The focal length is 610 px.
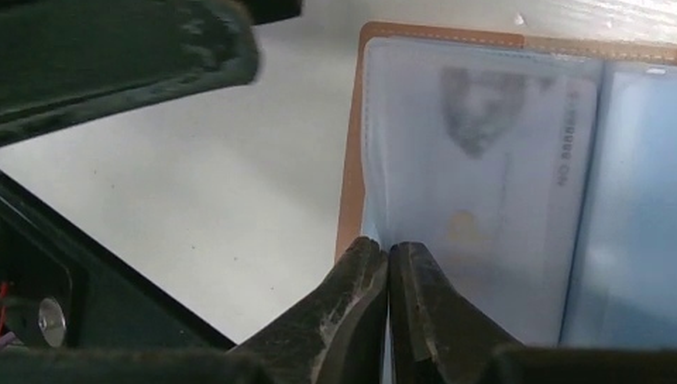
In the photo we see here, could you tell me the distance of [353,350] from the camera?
0.09 meters

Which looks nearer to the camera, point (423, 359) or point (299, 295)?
point (423, 359)

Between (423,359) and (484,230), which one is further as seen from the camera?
(484,230)

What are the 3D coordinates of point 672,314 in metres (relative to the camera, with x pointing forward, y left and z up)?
(0.145, -0.083, -0.031)

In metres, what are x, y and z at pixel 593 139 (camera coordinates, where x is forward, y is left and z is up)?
(0.153, -0.067, 0.014)

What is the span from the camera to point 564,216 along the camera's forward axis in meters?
0.16

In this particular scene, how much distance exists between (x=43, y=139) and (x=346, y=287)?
31.7cm

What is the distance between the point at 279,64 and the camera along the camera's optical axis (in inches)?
9.33

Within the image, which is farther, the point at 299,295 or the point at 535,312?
the point at 299,295

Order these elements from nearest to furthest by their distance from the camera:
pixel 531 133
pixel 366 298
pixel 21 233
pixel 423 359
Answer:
pixel 423 359 < pixel 366 298 < pixel 531 133 < pixel 21 233

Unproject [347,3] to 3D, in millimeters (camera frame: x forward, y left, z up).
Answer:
(213, -4, 66)

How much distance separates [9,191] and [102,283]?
0.361 ft

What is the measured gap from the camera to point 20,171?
395mm

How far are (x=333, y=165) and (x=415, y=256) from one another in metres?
0.10

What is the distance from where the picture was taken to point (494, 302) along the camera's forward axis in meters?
0.17

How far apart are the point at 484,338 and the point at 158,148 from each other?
23.8 centimetres

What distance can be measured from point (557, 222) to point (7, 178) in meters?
0.37

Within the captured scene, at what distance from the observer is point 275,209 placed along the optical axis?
246 mm

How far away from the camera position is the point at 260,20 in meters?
0.19

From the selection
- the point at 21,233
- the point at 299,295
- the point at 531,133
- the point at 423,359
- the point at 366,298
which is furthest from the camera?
the point at 21,233

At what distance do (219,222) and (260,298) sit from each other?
0.04 meters

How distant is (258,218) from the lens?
0.25m

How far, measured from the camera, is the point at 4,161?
1.338ft
